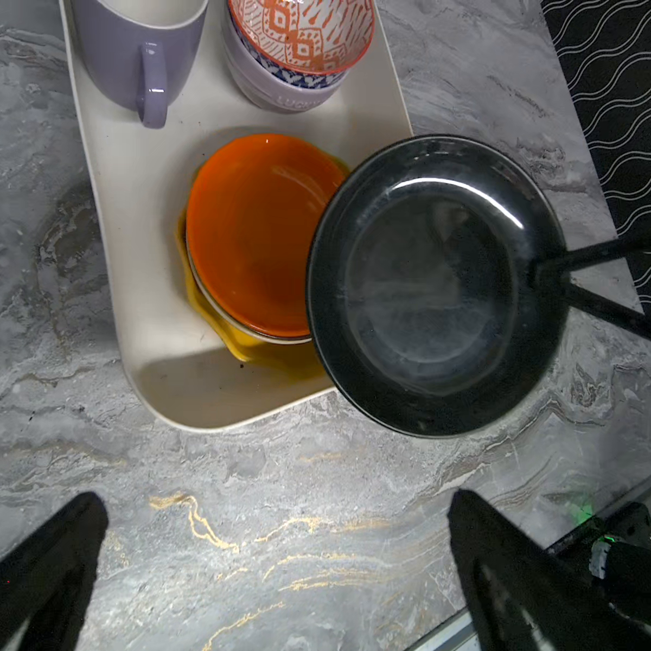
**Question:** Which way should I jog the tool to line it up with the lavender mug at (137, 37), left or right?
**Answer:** Pretty sure it's left.

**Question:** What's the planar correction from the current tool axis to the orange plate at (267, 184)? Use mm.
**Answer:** The in-plane displacement from the gripper axis to the orange plate at (267, 184) amounts to 6 mm to the left and 38 mm up.

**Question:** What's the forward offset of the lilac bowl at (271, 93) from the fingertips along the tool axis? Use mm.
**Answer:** Roughly 274 mm ahead of the tips.

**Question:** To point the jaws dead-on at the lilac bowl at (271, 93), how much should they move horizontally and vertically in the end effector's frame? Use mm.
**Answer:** In gripper coordinates, pointing the fingers straight at the lilac bowl at (271, 93) calls for a shift of 2 mm to the left and 100 mm up.

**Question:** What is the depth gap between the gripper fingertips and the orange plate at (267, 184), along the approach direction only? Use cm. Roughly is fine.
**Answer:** Something like 25 cm.

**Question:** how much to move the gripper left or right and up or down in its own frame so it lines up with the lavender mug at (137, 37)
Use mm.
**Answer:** Move the gripper 86 mm to the left and 127 mm up.

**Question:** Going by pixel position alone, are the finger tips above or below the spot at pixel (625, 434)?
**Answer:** In the picture, the finger tips are below the spot at pixel (625, 434).

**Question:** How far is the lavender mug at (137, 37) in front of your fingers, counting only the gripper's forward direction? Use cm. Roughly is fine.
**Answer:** Still 22 cm.

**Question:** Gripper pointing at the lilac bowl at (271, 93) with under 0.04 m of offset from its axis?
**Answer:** No

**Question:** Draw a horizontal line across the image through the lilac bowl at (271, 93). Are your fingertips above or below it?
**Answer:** The fingertips appear below the lilac bowl at (271, 93) in the image.

